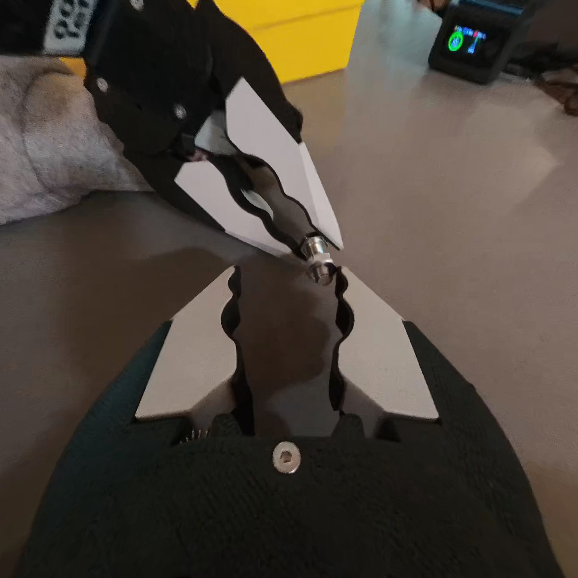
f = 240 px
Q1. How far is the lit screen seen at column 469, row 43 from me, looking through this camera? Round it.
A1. about 0.25 metres

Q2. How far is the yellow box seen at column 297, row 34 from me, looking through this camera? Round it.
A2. about 0.23 metres

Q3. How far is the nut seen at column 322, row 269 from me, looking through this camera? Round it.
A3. about 0.13 metres

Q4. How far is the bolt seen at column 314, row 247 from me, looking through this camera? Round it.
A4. about 0.15 metres

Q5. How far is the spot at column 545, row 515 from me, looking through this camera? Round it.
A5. about 0.12 metres

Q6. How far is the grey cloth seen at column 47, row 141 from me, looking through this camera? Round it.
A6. about 0.16 metres

